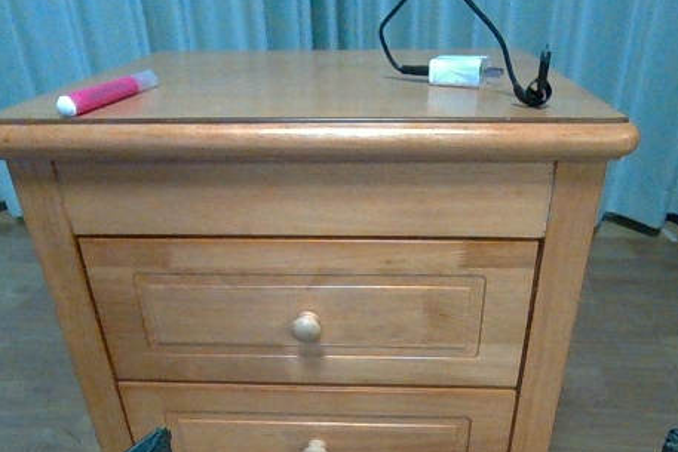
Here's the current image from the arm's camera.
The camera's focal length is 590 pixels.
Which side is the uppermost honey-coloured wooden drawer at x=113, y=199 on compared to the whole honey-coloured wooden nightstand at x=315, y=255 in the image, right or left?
Left.
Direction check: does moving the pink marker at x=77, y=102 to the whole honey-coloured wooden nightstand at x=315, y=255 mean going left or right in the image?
Right.
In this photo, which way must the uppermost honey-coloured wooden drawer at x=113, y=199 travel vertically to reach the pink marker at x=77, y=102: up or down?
Up.
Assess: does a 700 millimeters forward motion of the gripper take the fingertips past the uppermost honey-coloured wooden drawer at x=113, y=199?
Yes.
